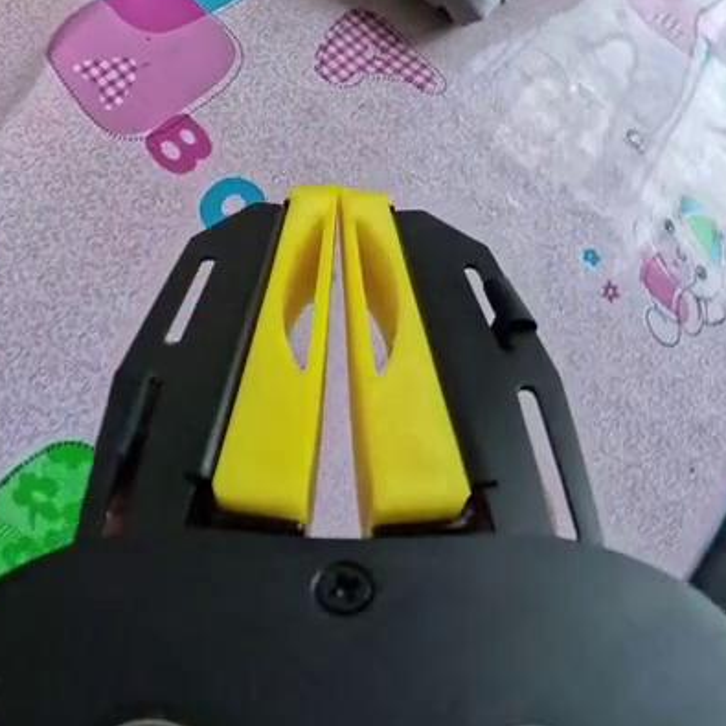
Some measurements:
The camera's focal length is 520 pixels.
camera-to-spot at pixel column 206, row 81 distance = 34.2 cm
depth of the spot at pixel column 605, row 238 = 40.1 cm
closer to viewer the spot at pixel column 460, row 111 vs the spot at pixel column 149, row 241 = the spot at pixel column 149, row 241
